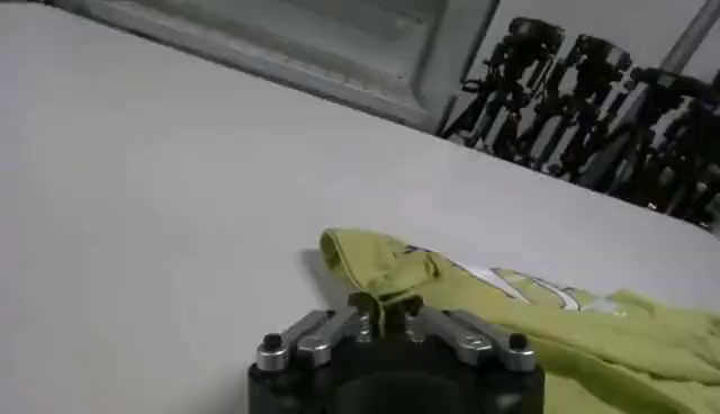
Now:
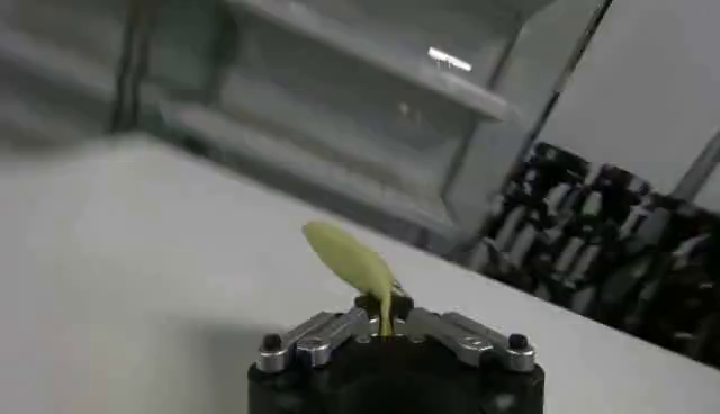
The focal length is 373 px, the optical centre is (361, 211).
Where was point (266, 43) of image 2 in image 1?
out of view
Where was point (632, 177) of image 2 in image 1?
[611, 48]
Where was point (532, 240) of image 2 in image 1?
[504, 120]
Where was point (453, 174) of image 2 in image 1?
[424, 63]
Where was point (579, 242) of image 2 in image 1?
[555, 123]
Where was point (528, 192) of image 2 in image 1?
[502, 75]
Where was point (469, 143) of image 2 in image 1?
[439, 25]
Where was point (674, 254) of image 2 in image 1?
[652, 130]
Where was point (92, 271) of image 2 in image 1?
out of view
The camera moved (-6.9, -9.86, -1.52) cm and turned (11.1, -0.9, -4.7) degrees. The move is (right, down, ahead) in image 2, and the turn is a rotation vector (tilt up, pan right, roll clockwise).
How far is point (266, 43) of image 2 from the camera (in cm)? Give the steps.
Same point in image 1: out of view, so can't triangulate
Depth: about 128.1 cm
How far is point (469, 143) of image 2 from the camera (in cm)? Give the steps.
Same point in image 1: (439, 25)
Lens distortion: small
Corrected for the turn = (439, 25) rotated by (-11.1, 0.9, 4.7) degrees = (451, 114)
Shift in y = 114 - 143 = -29 px
Pixels from centre = 114 - 211 = -97 px
Depth = (focal length * move down - pixels from centre * move ahead) / shift = (373 * (-9.86) - (-97) * (-1.52)) / (-29) = (-3677.78 - 147.44) / (-29) = -3825.22 / (-29) = 131.9 cm
